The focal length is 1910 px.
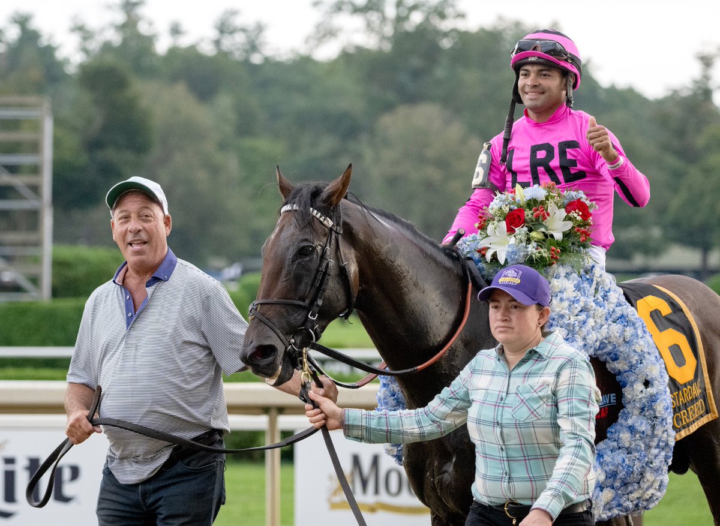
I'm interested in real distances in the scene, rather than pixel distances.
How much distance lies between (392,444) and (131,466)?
57.1 inches

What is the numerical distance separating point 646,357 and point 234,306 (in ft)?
5.13

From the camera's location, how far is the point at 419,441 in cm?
657

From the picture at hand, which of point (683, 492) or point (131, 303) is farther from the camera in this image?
point (683, 492)

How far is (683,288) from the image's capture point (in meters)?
8.73

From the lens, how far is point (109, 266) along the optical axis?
47.9 meters

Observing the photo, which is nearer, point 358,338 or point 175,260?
point 175,260

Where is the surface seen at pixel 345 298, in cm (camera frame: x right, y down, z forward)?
(-5, 12, 625)

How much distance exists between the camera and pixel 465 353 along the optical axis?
683 cm

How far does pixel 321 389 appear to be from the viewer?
6.00 meters

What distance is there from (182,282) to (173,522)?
0.90 metres

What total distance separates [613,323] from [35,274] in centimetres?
4925

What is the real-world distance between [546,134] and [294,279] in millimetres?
1917

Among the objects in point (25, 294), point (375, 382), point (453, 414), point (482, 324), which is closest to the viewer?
point (453, 414)

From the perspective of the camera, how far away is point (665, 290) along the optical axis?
8477 mm

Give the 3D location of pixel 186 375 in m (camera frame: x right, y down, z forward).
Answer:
(-0.60, 0.39, 6.57)

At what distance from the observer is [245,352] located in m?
5.67

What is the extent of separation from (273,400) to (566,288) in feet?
12.8

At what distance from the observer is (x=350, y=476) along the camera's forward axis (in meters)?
10.4

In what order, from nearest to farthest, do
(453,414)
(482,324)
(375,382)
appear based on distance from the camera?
(453,414)
(482,324)
(375,382)

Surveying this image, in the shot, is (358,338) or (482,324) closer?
(482,324)

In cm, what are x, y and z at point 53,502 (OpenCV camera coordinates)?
(-163, 127, 1016)

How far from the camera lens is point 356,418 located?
5844mm
